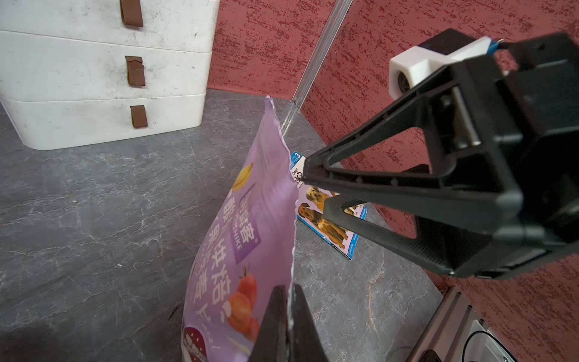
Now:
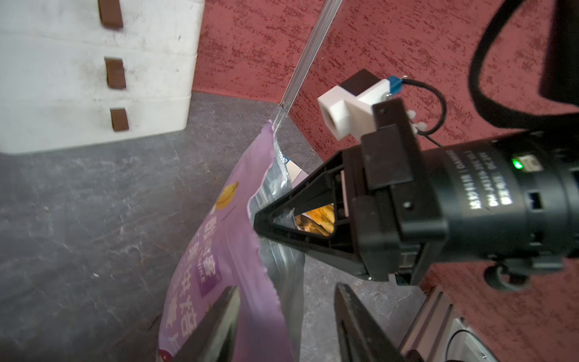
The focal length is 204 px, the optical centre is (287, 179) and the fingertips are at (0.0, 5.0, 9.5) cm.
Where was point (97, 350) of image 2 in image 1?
[122, 335]
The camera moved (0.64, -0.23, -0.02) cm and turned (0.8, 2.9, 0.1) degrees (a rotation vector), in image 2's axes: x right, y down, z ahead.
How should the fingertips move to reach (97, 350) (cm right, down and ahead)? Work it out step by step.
Match in image 1: (122, 335)
Lens distortion: small
Corrected for the turn = (122, 335) rotated by (-0.8, -2.9, -0.1) degrees = (102, 347)
Disparity in x = 102 - 97 = 5 px, too small to triangulate
Depth ≈ 20.5 cm
Right of the camera ≈ -19.2 cm
Down from the camera ≈ 16.1 cm
Offset = (right, down, depth) - fingertips = (-19.2, 16.1, 20.5) - (0.0, 5.0, 9.5) = (-19.2, 11.1, 11.0) cm
Between the fingers? no
